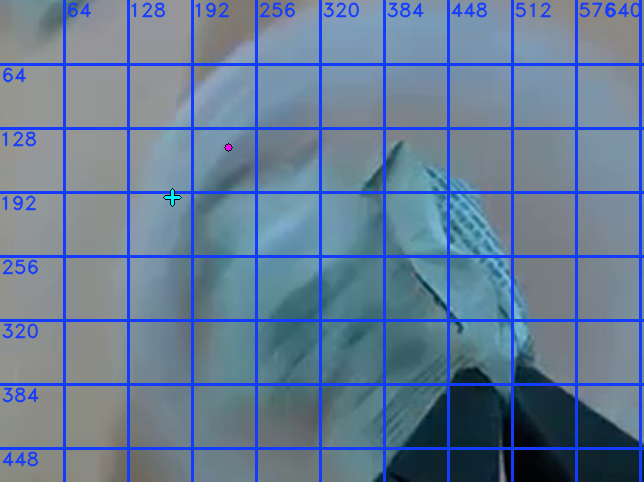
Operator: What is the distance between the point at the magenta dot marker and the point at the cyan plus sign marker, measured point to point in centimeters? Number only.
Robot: 1.7
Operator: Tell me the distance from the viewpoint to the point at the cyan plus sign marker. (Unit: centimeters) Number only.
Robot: 18.0
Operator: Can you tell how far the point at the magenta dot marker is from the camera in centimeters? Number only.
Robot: 18.4
